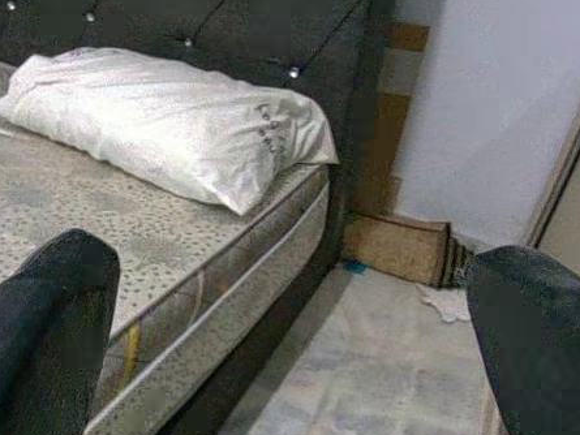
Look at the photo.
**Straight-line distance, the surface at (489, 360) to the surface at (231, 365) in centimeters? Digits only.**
88.5

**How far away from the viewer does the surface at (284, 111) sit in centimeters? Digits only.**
100.1

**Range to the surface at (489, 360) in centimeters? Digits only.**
9.8

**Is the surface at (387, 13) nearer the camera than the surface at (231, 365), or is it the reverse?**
surface at (231, 365)

